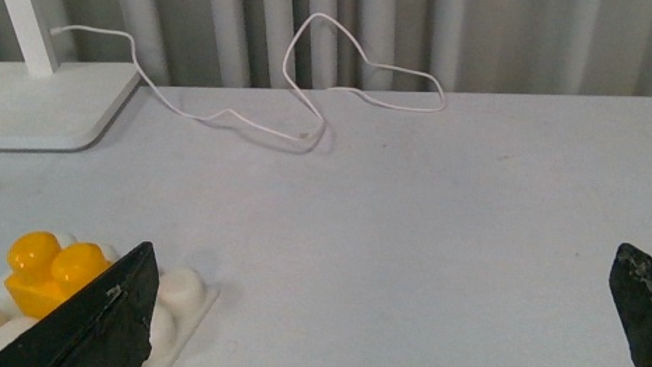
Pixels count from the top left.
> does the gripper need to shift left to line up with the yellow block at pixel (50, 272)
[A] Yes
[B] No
[A]
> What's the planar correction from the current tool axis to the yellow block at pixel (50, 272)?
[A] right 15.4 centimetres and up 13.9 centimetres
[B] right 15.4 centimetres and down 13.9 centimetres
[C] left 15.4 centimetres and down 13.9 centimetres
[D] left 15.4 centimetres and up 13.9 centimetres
[C]
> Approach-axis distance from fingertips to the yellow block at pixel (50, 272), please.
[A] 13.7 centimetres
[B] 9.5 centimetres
[A]
